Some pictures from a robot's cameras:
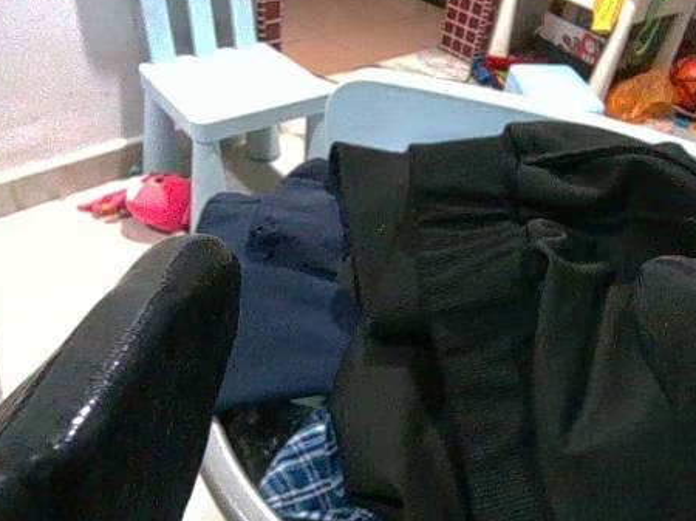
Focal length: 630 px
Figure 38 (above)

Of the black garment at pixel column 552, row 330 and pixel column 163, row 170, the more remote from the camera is pixel column 163, row 170.
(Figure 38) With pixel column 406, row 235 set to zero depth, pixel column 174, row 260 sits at -22.7 cm.
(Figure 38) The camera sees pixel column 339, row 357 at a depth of 31.5 cm.
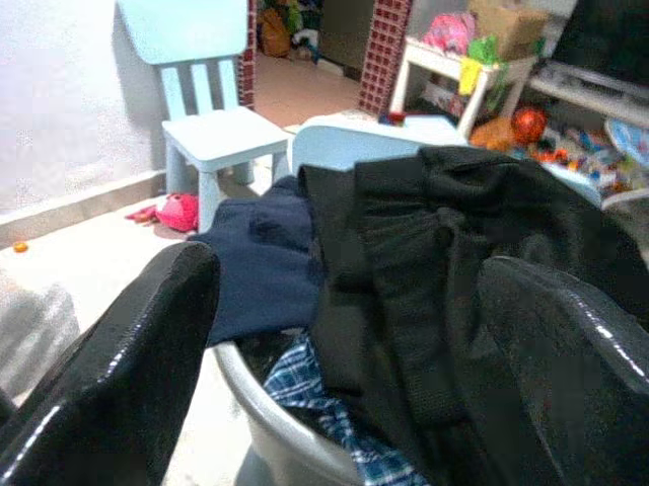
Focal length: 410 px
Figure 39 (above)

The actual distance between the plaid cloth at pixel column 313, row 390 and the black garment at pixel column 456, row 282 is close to 12.1 cm.
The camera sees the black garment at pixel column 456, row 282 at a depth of 25.0 cm.
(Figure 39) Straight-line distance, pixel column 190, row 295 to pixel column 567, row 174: 51.3 cm.
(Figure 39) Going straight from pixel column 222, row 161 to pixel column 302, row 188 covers 79.4 cm.
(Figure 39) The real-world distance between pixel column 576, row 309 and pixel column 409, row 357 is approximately 18.9 cm.
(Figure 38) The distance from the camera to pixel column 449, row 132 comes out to 50.1 cm.
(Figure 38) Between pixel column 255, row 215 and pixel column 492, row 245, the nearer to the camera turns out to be pixel column 492, row 245.
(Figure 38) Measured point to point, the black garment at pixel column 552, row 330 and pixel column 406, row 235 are 9.5 cm apart.
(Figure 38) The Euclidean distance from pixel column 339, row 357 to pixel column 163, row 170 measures 115.4 cm.
